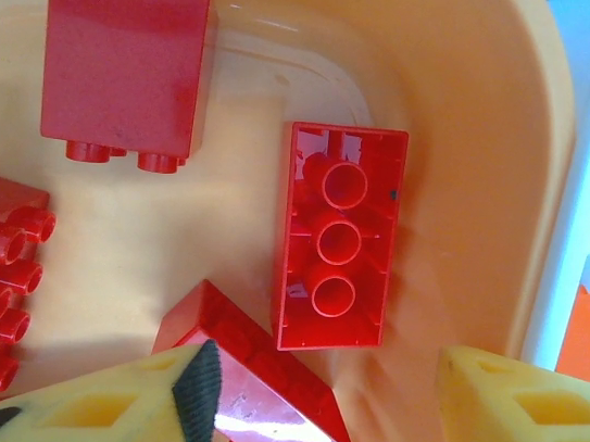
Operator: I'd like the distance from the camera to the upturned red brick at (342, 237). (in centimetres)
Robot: 12.2 centimetres from the camera.
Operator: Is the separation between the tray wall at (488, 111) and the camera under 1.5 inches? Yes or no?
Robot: no
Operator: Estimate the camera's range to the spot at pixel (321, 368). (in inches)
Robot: Roughly 5.8 inches.
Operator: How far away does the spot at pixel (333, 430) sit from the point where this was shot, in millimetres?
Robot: Looks like 128 millimetres.
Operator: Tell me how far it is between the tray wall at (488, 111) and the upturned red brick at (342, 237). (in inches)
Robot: 2.1 inches or so.
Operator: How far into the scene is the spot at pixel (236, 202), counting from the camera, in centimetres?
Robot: 13.2 centimetres from the camera.
